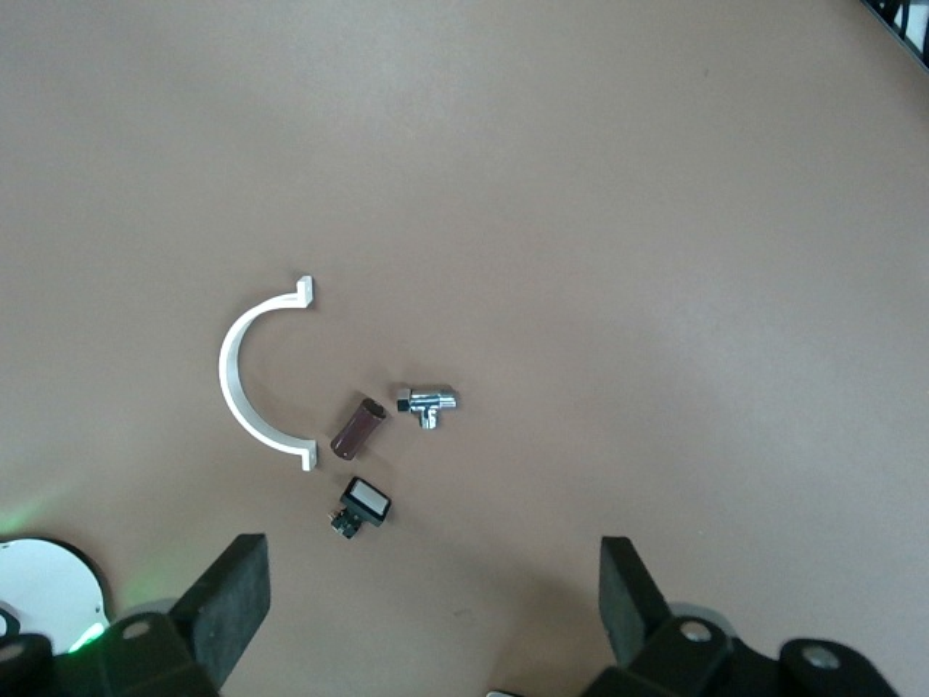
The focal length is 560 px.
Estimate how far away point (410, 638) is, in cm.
65.8
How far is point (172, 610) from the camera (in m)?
0.115
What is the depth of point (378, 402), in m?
0.582
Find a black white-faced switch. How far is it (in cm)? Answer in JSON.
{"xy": [366, 504], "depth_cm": 58.3}
